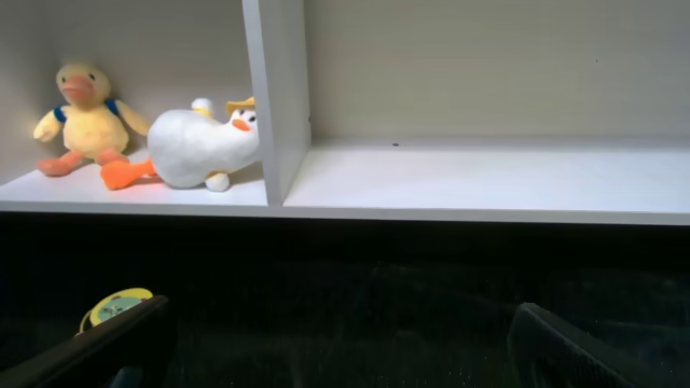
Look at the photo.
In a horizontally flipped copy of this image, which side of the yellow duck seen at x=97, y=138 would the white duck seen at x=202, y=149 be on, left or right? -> Left.
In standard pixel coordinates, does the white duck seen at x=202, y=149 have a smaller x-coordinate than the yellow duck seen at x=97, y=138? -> No.
